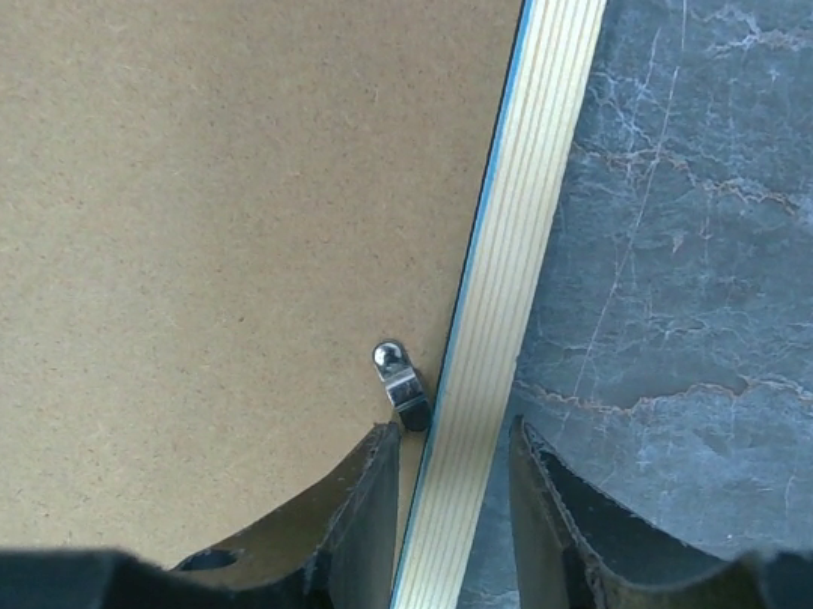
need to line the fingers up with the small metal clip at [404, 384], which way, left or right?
left

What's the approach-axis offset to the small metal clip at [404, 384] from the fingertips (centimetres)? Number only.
1.1

